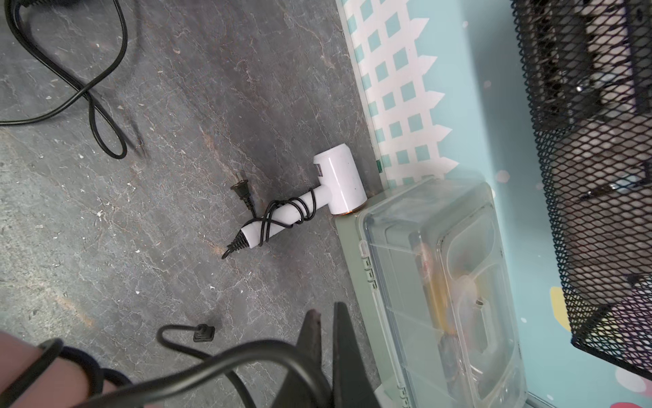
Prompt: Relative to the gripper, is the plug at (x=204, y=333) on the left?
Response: yes

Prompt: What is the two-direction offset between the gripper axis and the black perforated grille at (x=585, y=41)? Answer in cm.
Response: right by 19 cm, then up by 11 cm

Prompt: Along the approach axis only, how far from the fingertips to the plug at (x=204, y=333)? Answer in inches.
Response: about 6 in

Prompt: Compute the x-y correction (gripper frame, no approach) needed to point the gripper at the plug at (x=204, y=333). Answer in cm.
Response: left by 18 cm, then down by 25 cm

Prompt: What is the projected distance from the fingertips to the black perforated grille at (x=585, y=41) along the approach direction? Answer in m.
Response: about 0.13 m

